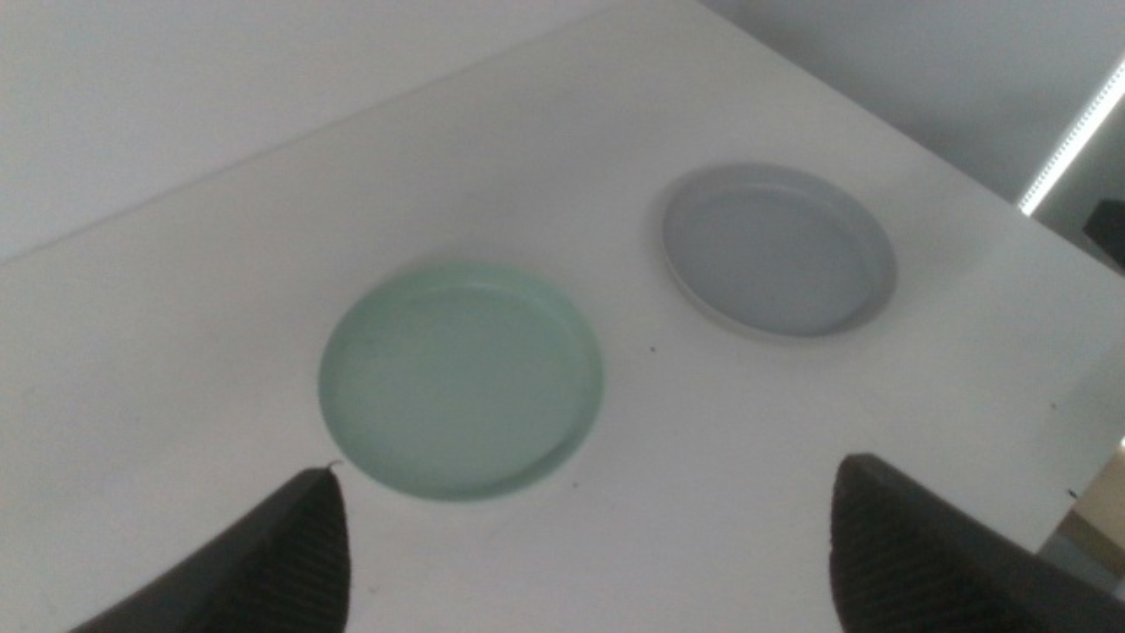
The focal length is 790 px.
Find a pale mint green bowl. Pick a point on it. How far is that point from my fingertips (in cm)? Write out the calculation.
Where the fingertips would meet: pixel (588, 524), depth ≈ 11.9 cm
Pale mint green bowl: pixel (463, 359), depth ≈ 57.0 cm
Forward = object depth - fingertip depth = 57.0 - 11.9 = 45.1 cm
Right of the fingertips ≈ -7.5 cm
Down from the fingertips ≈ -0.1 cm
Total distance = sqrt(forward^2 + right^2 + down^2) = sqrt(45.1^2 + (-7.5)^2 + (-0.1)^2) = 45.7 cm
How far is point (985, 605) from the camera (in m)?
0.080
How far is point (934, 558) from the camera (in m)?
0.090
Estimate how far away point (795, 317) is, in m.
0.610
